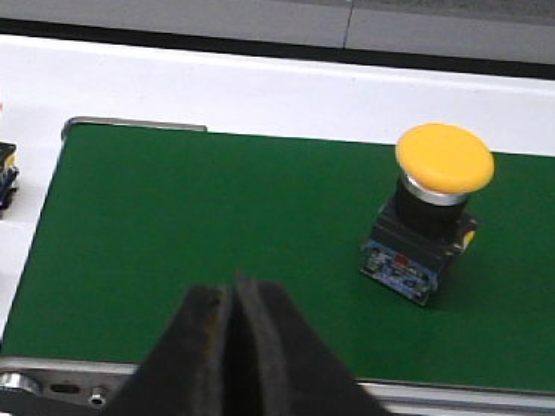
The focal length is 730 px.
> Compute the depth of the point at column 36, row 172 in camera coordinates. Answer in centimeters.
46.2 cm
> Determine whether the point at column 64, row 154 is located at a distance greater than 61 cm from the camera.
no
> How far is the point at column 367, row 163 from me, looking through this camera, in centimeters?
39.9 cm
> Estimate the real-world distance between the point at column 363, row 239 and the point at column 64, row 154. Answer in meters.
0.160 m
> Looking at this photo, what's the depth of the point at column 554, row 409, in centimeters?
31.4 cm
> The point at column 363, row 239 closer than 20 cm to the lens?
no
